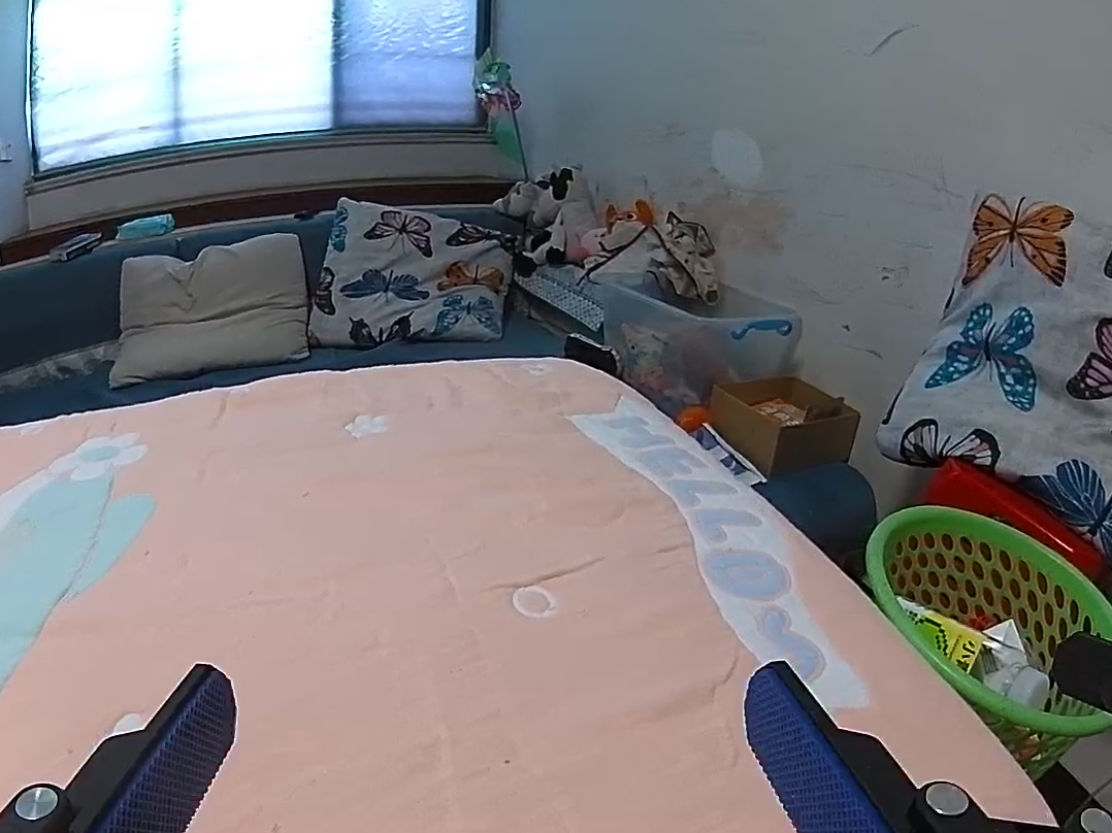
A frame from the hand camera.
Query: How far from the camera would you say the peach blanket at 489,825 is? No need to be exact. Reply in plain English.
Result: Its depth is about 9 inches.
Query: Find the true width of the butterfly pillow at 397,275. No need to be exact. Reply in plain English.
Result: 22 inches, roughly.
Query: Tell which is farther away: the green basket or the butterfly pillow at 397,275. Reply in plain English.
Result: The butterfly pillow is further.
